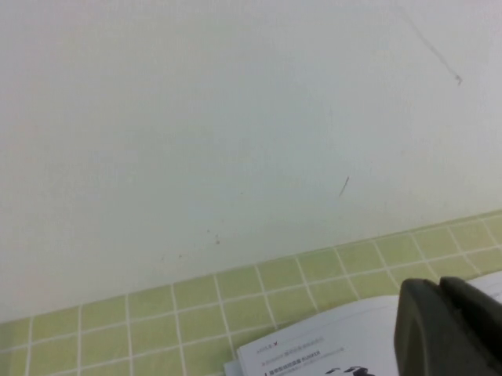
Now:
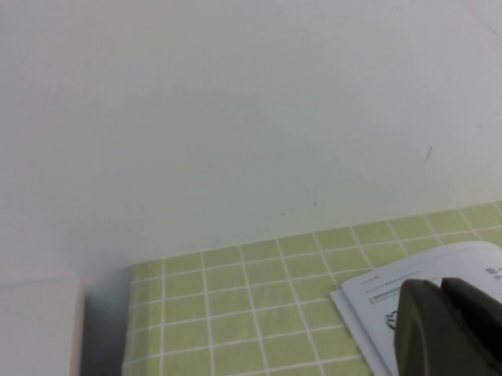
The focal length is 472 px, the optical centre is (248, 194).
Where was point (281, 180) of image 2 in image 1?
[171, 226]
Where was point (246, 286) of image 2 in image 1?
[129, 357]
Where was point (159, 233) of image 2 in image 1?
[21, 293]
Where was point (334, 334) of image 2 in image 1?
out of view
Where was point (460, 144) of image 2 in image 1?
[372, 178]
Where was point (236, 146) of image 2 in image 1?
[108, 194]
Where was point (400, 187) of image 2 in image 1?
[309, 224]
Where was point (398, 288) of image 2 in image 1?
[297, 361]
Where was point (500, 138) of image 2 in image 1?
[415, 169]
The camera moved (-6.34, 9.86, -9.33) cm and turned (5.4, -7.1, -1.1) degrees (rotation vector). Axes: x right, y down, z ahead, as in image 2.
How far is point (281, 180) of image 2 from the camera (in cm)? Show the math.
Match in image 1: (171, 226)
Lens distortion: small
With the camera's turn undone = (171, 226) rotated by (-5.4, 7.1, 1.1) degrees = (229, 270)
Shift in y = 270 - 180 = 90 px
Pixels from centre = 270 - 194 = 76 px
Depth = (focal length · move down - pixels from centre · move ahead) / shift = (472 · 9.86 - 76 · (-9.33)) / 90 = (4653.92 - (-709.08)) / 90 = 5363 / 90 = 59.6 cm
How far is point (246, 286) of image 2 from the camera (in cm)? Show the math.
Match in image 1: (129, 357)
Lens distortion: small
With the camera's turn undone = (129, 357) rotated by (-5.4, 7.1, 1.1) degrees = (183, 402)
Shift in y = 402 - 286 = 116 px
Pixels from centre = 402 - 194 = 208 px
Depth = (focal length · move down - pixels from centre · move ahead) / shift = (472 · 9.86 - 208 · (-9.33)) / 116 = (4653.92 - (-1940.64)) / 116 = 6594.56 / 116 = 56.8 cm
